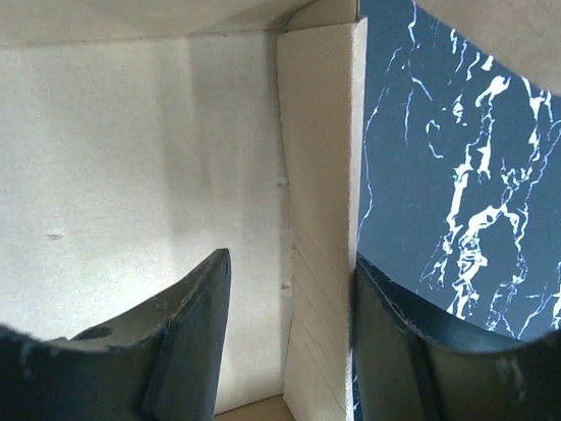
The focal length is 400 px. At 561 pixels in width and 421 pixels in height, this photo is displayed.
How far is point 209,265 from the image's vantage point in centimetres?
12.7

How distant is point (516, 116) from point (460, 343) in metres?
0.20

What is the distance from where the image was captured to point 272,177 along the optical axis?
0.575 ft

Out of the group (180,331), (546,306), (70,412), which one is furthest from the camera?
(546,306)

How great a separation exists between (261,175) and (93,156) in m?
0.07

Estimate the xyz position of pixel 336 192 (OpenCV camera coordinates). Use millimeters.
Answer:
(19, -6, 134)

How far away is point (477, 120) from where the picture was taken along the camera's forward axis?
8.19 inches

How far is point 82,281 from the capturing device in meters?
0.16

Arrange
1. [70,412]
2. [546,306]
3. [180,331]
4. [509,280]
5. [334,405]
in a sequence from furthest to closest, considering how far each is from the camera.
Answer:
[546,306], [509,280], [334,405], [180,331], [70,412]

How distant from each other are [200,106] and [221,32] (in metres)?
0.03

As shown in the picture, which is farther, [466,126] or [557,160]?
[557,160]

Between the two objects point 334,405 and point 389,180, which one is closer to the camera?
point 334,405

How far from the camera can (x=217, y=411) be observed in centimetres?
21.4

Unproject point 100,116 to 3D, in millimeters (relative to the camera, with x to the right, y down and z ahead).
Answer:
(-64, -33, 143)

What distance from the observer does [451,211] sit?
0.738ft

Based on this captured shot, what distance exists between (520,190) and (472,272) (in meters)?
0.06

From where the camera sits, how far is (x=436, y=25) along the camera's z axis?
17.9 centimetres

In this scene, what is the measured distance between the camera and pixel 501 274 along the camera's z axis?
0.26 metres

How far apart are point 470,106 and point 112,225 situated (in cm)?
18.2

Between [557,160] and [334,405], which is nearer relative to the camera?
[334,405]

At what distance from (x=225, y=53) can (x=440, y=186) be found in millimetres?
135

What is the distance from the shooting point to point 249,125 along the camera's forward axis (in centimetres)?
16.4

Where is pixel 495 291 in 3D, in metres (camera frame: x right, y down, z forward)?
(0.147, 0.055, 0.267)
